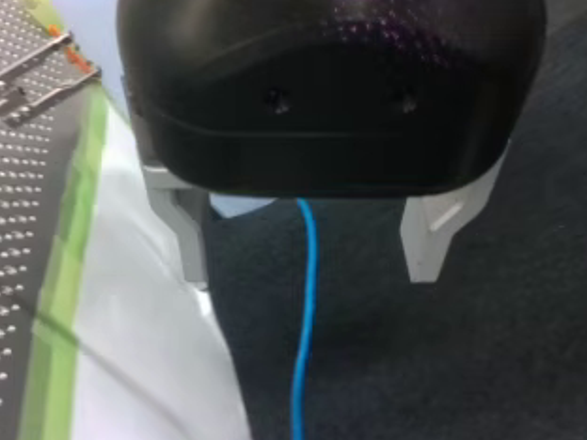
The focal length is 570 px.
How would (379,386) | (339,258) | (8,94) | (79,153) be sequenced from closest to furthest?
(8,94), (79,153), (379,386), (339,258)

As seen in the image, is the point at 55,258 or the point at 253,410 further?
the point at 253,410

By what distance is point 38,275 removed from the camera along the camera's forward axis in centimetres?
46.6

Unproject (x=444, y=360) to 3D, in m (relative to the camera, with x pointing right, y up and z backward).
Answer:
(0.197, -0.183, -0.750)

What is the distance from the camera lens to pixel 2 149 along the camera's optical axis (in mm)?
499

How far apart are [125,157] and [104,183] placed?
0.354 feet

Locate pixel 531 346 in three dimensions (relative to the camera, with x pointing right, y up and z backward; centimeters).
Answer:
(28.8, -15.4, -70.5)

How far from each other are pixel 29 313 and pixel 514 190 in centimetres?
64.6

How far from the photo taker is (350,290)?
2.717 feet

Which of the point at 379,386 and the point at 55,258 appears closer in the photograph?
the point at 55,258

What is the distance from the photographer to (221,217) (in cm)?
103.2

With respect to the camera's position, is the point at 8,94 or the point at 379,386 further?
the point at 379,386

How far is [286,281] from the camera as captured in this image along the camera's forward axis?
859 mm

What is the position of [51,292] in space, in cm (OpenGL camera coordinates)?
(-20.4, -6.1, -47.3)

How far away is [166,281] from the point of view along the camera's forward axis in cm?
75.6

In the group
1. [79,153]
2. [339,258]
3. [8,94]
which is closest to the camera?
[8,94]

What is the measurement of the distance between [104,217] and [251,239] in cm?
33.1

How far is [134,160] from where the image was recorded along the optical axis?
79.2 centimetres

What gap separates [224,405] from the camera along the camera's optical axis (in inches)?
28.99

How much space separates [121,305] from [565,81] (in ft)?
2.267

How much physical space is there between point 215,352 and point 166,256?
0.499 feet

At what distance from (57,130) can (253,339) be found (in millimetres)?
412

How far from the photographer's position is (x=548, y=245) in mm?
771
